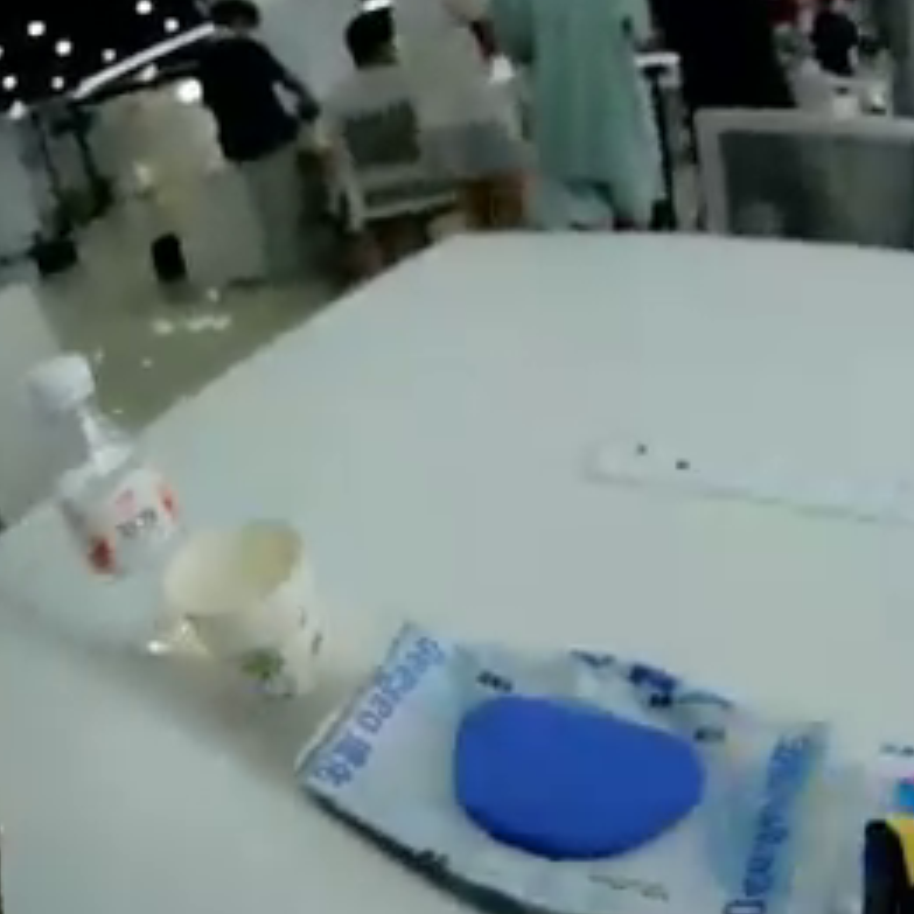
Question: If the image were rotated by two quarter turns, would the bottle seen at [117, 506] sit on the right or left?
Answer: right

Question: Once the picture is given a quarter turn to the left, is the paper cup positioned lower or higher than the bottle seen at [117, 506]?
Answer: higher

